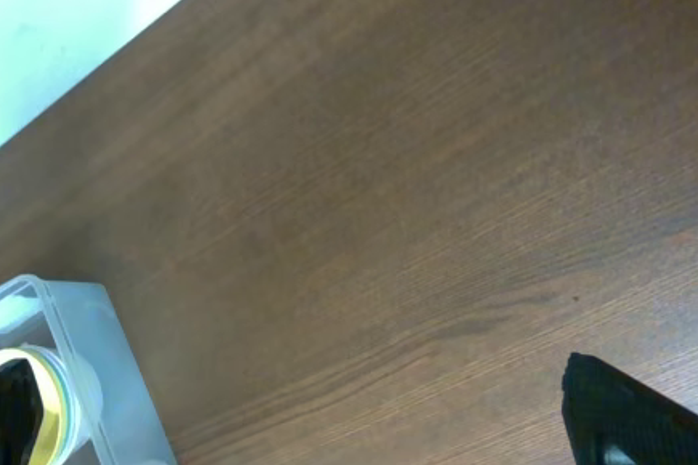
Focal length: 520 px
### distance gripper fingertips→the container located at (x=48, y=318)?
402 millimeters.

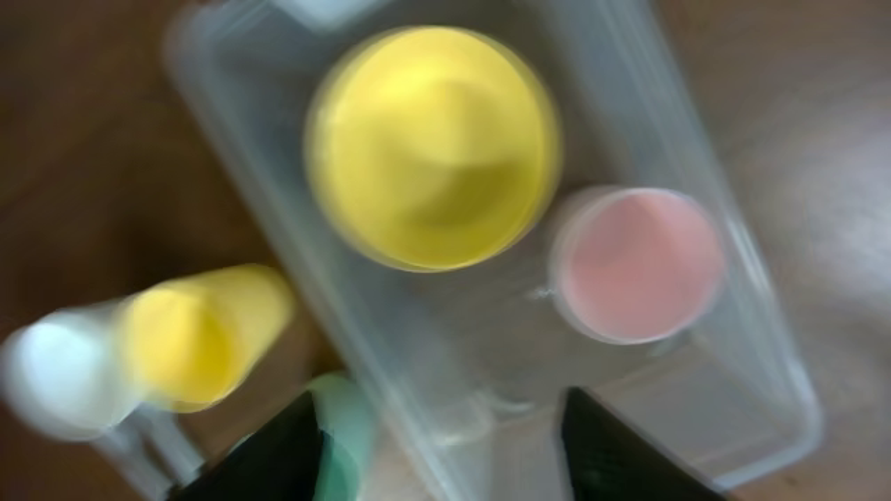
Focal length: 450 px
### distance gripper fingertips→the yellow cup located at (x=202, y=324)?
218 millimeters.

